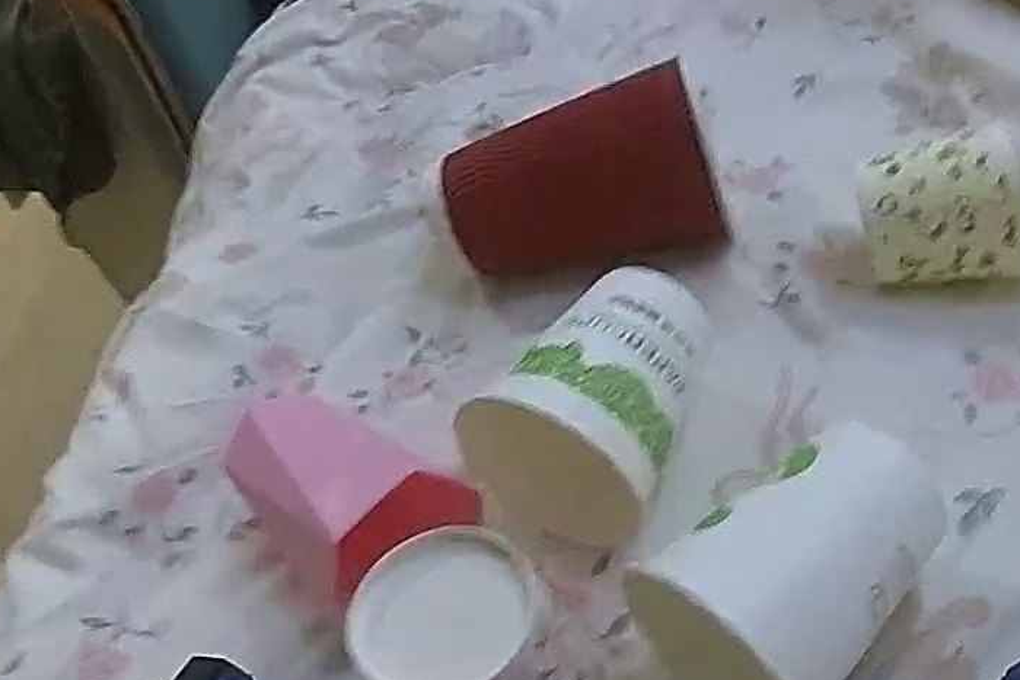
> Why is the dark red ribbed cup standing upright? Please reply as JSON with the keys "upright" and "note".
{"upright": false, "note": "The dark red ribbed cup is not standing upright; it is lying on its side."}
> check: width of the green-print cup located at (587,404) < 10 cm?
yes
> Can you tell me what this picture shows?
Several cups and similar containers in different colours and patterns are scattered across a white cloth printed with pink flowers and dark leaves.
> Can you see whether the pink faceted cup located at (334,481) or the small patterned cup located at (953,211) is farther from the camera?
the small patterned cup
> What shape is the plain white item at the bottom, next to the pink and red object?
Round, with a raised rim
